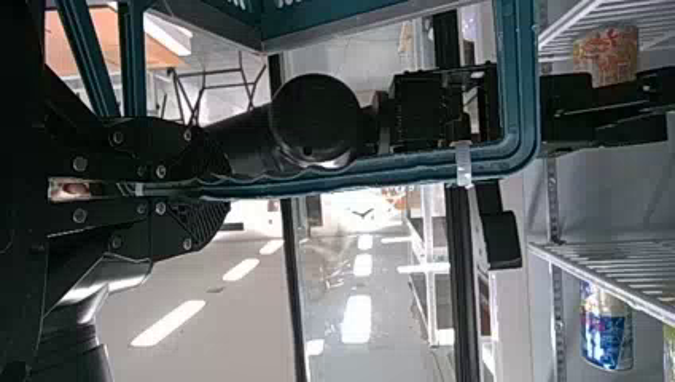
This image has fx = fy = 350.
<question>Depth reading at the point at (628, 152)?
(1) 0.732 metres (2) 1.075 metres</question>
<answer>(1)</answer>
